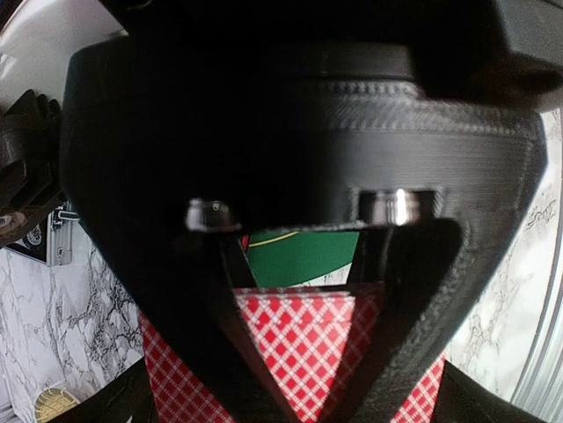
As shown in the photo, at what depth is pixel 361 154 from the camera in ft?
0.10

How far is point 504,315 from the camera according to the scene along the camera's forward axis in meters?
0.19

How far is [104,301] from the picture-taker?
0.26 meters

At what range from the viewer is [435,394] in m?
0.06

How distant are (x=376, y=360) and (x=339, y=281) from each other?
17.0 centimetres

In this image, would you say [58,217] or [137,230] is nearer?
[137,230]

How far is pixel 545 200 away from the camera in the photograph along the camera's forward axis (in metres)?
0.18

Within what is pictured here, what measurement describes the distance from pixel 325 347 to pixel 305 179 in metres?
0.04

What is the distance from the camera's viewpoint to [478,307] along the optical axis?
7.64 inches

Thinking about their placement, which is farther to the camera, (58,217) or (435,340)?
(58,217)

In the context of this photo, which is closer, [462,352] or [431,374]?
[431,374]

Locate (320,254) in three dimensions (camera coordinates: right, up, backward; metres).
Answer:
(0.025, -0.027, -0.216)

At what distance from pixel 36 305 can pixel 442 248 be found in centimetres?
44.3

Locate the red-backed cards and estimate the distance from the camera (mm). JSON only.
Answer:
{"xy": [303, 344], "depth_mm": 54}

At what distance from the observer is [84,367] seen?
0.27 meters

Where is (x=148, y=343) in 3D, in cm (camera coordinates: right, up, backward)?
(-3.3, -3.0, -6.1)

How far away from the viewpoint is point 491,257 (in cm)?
3.5

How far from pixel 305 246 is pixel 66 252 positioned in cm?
25.7
